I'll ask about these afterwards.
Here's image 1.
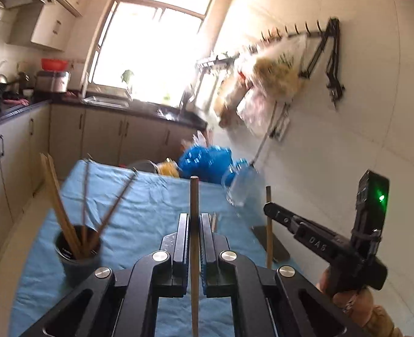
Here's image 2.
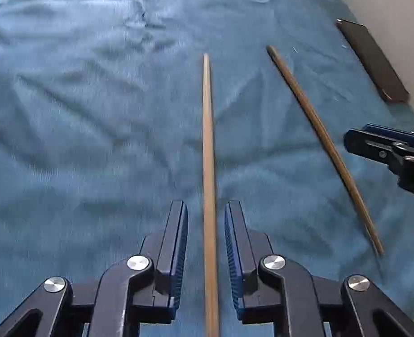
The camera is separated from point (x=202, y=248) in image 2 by 6.6 in.
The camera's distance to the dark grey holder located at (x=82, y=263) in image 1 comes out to 7.6 in.
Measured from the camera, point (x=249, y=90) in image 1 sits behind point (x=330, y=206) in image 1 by 15.6 in.
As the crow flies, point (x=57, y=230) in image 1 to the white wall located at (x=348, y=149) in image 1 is 34.2 in.
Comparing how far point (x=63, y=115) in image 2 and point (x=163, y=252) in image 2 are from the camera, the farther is point (x=63, y=115) in image 2.
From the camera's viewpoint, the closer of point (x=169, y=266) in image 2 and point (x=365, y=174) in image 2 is point (x=169, y=266) in image 2.
